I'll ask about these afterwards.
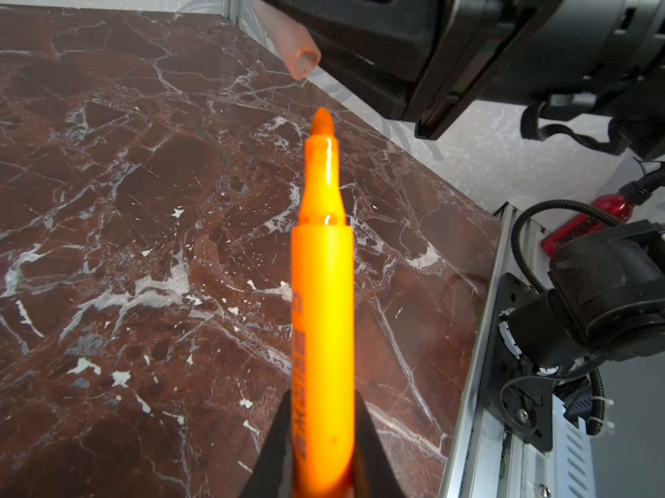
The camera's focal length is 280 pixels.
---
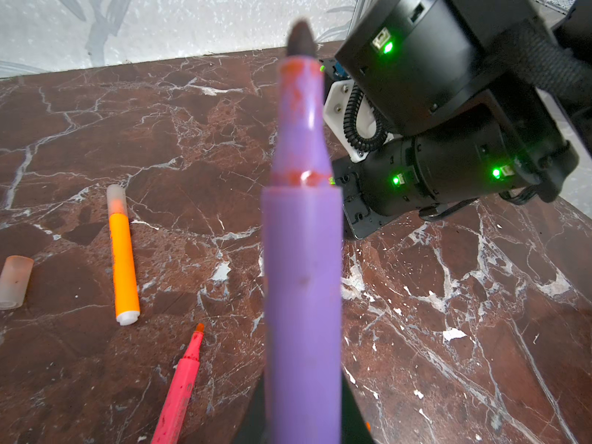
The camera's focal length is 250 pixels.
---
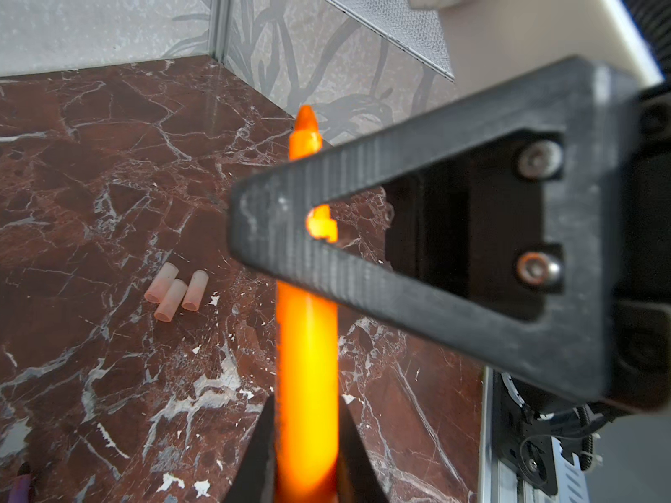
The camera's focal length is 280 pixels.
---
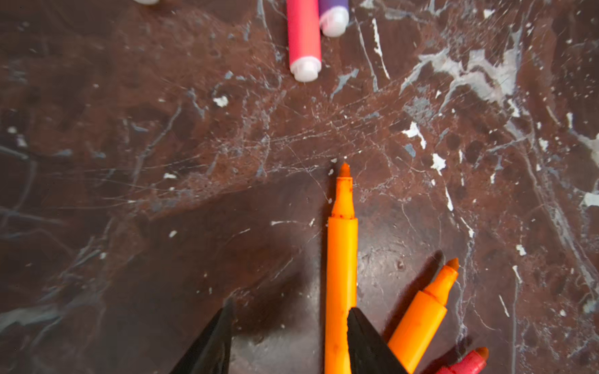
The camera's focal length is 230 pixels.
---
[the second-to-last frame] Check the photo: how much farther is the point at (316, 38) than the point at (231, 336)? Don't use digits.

two hundred ninety-eight millimetres

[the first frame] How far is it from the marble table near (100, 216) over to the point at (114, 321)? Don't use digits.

ninety-six millimetres

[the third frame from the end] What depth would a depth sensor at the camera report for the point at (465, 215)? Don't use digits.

three hundred fifty-eight millimetres

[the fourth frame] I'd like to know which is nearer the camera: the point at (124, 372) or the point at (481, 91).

the point at (124, 372)

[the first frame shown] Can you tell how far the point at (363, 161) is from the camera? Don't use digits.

four hundred fifty-three millimetres

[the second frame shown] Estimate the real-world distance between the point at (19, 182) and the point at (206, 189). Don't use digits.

one hundred seventy-four millimetres

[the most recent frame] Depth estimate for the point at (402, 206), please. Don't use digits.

one hundred thirty-five millimetres

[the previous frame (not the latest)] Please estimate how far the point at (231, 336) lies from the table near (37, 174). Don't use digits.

two hundred sixty-four millimetres

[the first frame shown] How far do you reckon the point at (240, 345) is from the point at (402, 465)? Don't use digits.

one hundred forty-eight millimetres

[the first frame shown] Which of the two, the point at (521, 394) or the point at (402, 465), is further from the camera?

the point at (521, 394)

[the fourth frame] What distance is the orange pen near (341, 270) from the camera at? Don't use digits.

one hundred thirteen millimetres

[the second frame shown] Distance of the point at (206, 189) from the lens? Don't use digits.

two hundred ninety-four millimetres

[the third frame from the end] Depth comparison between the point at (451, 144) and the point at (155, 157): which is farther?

the point at (155, 157)

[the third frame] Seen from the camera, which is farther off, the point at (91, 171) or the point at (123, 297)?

the point at (91, 171)

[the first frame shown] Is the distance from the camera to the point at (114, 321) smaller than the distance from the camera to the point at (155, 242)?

yes

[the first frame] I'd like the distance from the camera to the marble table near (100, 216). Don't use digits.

two hundred thirty-six millimetres

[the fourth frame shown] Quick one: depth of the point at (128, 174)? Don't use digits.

one hundred two millimetres

